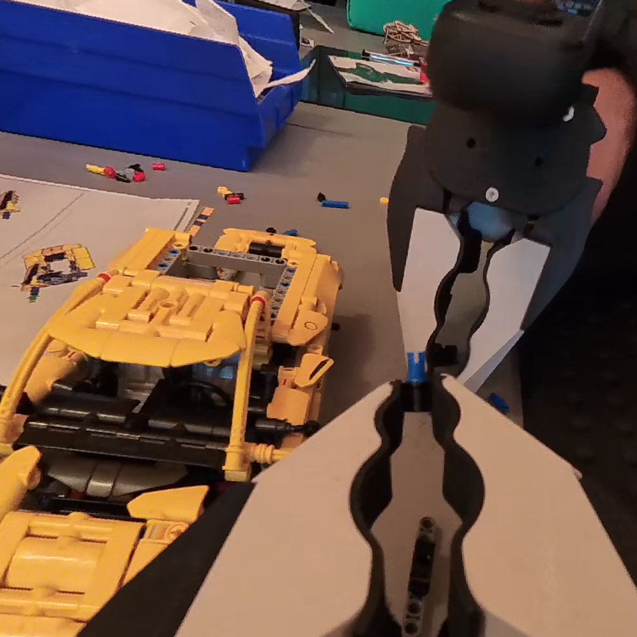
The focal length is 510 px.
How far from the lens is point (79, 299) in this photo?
0.772ft

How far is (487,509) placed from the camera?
0.08 meters

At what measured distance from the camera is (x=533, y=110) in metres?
0.16

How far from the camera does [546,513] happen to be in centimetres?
7.6

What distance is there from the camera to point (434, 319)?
0.26m

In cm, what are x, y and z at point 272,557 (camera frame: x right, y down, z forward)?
(-0.7, 3.7, 7.6)

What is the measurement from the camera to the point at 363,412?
0.370 ft

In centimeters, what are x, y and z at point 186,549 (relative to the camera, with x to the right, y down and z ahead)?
(-2.0, 3.7, 8.1)

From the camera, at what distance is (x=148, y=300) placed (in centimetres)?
23.5

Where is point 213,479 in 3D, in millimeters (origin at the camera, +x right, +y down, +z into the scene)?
(-38, 63, 198)

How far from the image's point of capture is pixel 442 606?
18.1cm

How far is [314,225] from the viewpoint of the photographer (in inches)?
18.62
